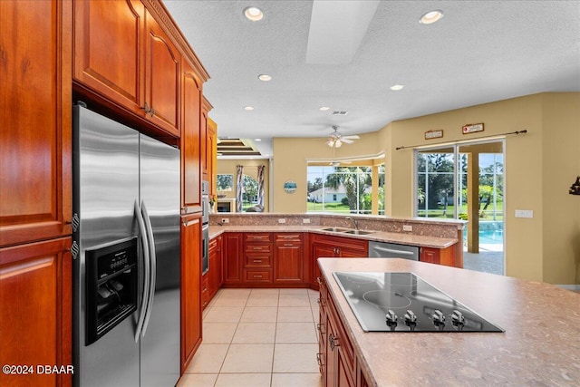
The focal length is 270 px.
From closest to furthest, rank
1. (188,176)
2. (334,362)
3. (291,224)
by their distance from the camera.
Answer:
(334,362)
(188,176)
(291,224)

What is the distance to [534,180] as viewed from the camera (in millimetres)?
4016

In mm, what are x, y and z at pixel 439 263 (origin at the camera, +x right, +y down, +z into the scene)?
(1612, 754, 2904)

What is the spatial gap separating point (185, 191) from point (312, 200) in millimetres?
6466

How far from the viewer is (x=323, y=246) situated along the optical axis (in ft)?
13.1

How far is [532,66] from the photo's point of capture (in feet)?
10.3

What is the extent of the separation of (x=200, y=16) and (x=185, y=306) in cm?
231

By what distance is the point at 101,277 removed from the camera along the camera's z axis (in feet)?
3.56

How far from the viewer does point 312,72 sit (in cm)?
322

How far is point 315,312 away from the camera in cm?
328

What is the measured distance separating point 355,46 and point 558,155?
3.65m

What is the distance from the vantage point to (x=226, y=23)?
7.53ft

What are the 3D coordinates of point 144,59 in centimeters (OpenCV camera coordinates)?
(-76, -70, 141)

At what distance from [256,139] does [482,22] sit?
5.50 meters

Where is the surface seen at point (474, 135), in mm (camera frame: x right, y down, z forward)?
(3132, -985, 4562)

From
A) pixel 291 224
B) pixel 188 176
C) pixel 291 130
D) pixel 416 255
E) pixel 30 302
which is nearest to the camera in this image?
pixel 30 302

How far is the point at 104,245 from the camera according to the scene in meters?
1.11

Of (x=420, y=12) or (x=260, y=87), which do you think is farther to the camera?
(x=260, y=87)

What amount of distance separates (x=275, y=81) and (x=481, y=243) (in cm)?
441

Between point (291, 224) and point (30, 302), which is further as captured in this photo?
point (291, 224)

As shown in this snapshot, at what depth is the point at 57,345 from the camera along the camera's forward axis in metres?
0.91

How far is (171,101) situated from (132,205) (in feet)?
2.58

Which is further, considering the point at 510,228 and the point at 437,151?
the point at 437,151
